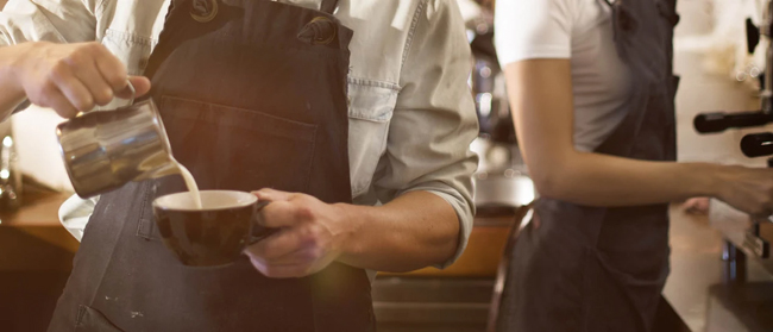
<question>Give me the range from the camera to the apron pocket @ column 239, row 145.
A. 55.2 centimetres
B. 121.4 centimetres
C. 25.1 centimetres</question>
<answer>B</answer>
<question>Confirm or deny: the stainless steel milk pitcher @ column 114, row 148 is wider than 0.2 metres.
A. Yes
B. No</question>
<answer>B</answer>
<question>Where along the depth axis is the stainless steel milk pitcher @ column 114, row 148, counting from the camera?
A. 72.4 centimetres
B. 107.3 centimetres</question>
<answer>B</answer>
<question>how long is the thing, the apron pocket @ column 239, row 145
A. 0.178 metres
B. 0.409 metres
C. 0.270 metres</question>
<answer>A</answer>
